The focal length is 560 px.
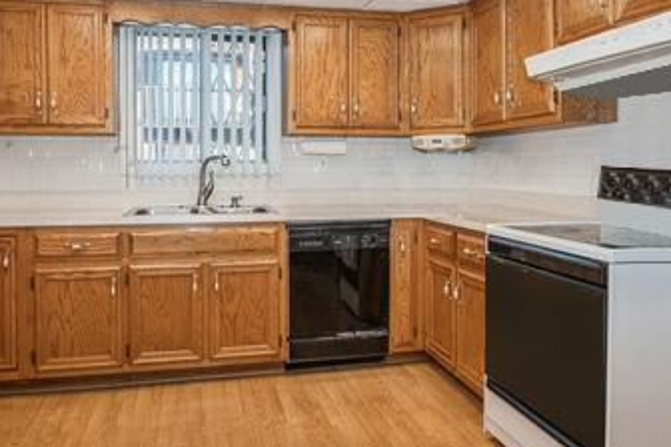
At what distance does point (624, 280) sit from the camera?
193 centimetres

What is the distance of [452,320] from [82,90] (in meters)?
2.54

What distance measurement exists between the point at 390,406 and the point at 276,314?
0.82 m

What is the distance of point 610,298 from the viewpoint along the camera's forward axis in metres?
1.92

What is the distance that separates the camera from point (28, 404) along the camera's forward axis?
2.99 meters

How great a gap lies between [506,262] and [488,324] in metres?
0.35

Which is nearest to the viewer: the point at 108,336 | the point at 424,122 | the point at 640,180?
the point at 640,180

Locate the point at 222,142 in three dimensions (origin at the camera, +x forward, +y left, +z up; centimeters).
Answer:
(374, 77, 56)

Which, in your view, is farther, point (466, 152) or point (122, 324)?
point (466, 152)

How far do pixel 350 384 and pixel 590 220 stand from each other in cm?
158

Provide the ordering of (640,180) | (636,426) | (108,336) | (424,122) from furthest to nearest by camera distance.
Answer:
(424,122), (108,336), (640,180), (636,426)

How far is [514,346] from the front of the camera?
2.47 metres

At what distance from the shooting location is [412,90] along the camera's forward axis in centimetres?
373

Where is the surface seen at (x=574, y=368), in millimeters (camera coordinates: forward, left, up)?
(2111, -850, -507)

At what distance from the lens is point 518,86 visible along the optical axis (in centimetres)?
307

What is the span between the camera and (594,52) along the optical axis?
201cm

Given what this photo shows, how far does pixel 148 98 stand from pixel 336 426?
2.30 meters

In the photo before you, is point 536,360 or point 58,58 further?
point 58,58

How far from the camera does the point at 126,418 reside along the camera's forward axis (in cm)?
284

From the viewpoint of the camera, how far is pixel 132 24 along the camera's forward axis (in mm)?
3450

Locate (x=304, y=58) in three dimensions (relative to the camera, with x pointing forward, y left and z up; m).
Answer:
(3.58, 0.21, 1.09)

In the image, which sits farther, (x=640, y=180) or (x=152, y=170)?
(x=152, y=170)

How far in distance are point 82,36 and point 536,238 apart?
2768mm
